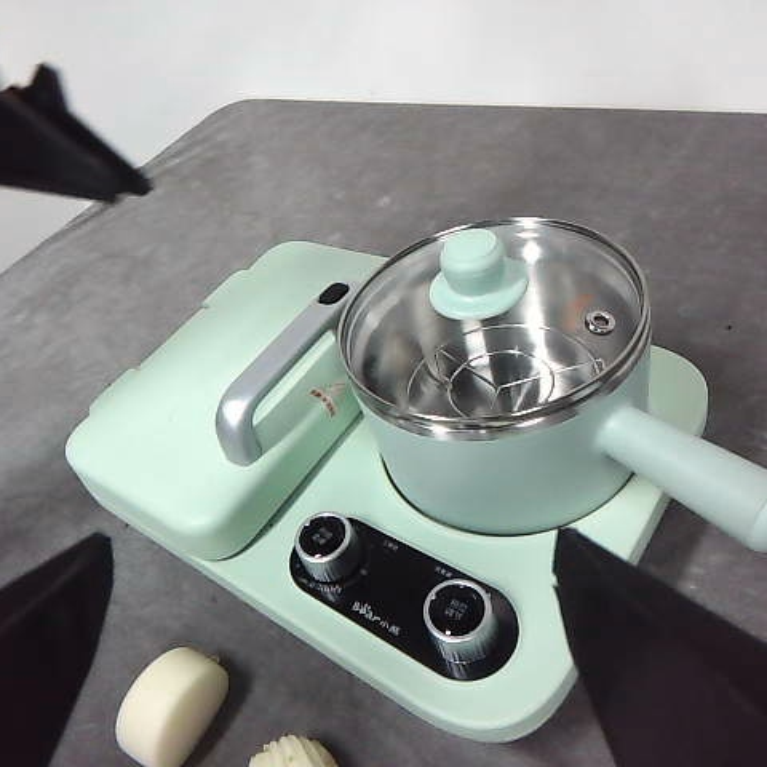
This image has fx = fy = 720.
In gripper-forward terms, how far away is the smooth roll @ (171,703) from the tips in millimeters? Return JSON.

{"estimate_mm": 194}

how much do we translate the arm in the plane perpendicular to the gripper's axis to target the smooth roll @ (171,703)
I need it in millimeters. Return JSON. Positive means right and down.

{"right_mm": -86, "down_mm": 228}

